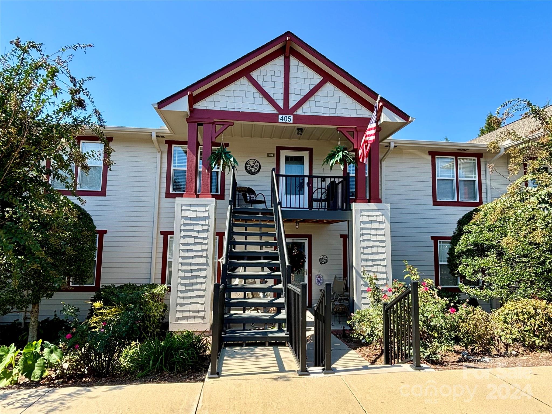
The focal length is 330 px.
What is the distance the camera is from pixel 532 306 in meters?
5.72

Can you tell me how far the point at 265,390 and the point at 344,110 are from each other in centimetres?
668

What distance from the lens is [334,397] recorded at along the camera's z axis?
3.61m

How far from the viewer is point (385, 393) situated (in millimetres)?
3697

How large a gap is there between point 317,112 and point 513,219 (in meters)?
4.87

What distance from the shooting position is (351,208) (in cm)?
816

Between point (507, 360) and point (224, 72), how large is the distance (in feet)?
25.8

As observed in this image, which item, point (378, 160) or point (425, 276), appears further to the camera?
point (425, 276)

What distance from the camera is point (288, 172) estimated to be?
1009cm

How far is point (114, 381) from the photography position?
4.36 meters

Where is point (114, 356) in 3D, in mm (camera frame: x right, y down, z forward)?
(-2367, 2189, 4773)

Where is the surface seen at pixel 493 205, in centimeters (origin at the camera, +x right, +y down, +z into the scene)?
(522, -3, 781)

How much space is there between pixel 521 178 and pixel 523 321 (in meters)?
2.69

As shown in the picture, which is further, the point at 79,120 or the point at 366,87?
the point at 366,87

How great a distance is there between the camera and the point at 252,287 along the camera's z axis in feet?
18.8

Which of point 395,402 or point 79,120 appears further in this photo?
point 79,120

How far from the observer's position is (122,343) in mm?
5129

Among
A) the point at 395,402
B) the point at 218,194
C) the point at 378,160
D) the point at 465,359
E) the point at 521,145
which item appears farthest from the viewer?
the point at 218,194

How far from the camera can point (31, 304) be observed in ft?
27.9

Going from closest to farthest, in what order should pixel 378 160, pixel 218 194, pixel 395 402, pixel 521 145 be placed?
1. pixel 395 402
2. pixel 521 145
3. pixel 378 160
4. pixel 218 194

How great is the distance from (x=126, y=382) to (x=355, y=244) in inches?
215

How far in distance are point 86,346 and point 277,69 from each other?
705 cm

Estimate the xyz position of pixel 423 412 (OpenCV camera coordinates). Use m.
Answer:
(1.50, 2.08, 3.30)
